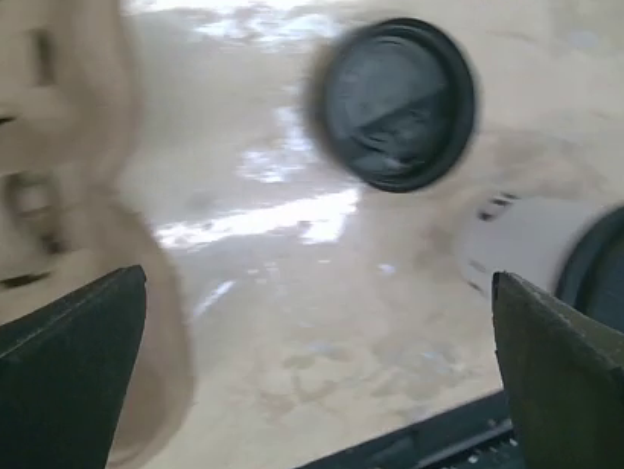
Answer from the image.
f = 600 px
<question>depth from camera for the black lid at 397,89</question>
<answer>0.327 metres</answer>
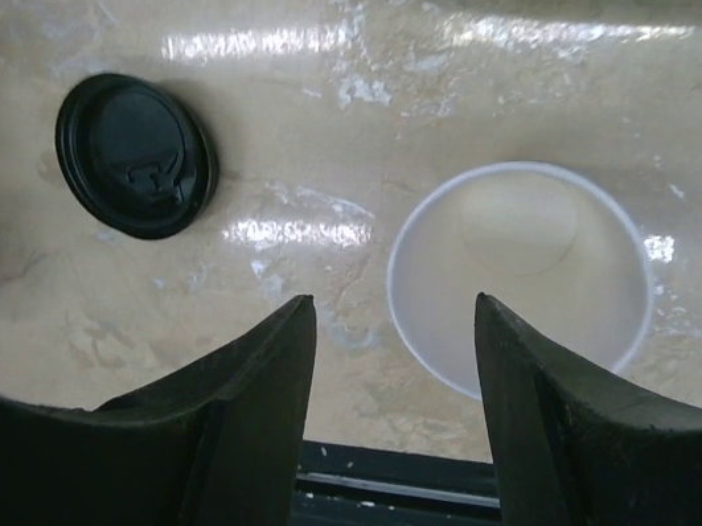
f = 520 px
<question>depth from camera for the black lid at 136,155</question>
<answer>0.308 metres</answer>
